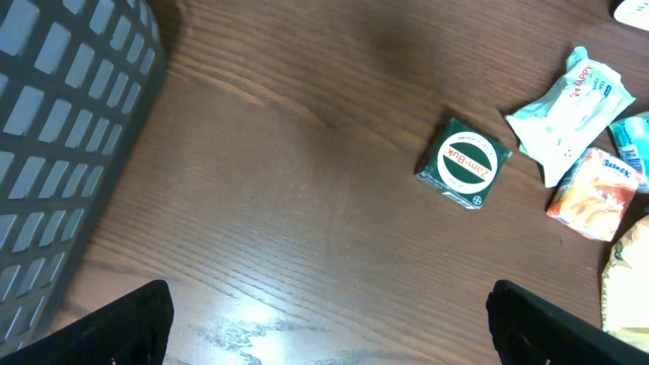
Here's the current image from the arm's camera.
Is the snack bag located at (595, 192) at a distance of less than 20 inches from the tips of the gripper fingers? Yep.
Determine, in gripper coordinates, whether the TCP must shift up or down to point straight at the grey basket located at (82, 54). up
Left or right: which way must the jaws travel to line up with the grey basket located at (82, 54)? left
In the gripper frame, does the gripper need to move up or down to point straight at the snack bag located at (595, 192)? down
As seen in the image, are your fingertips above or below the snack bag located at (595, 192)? Below.
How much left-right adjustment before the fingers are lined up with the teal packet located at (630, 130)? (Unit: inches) right: 11.4
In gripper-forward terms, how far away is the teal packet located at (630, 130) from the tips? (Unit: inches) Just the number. 9.1
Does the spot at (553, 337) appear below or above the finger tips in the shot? Below.
